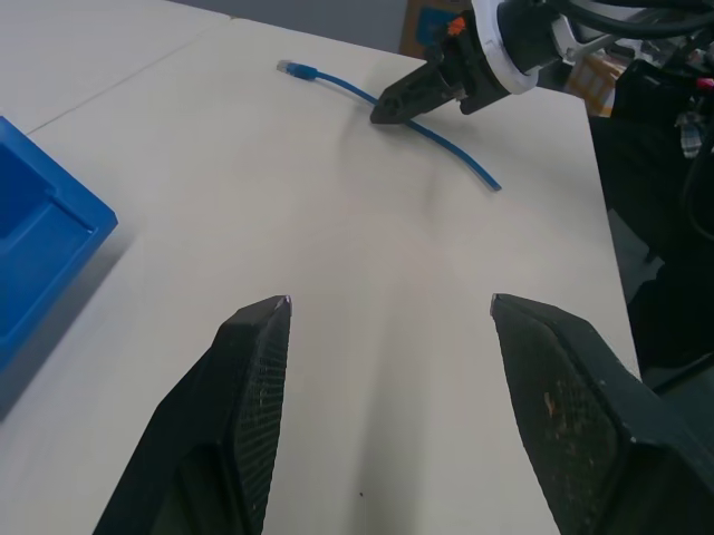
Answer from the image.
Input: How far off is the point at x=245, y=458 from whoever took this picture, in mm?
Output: Depth: 65 mm.
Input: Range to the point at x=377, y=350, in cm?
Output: 22.4 cm or so.
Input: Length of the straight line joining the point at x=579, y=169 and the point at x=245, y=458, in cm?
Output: It's about 41.5 cm.
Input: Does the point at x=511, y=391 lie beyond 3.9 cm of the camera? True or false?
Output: true
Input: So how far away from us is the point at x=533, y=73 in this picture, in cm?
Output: The depth is 29.9 cm.
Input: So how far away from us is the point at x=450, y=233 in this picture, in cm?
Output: The depth is 30.7 cm.
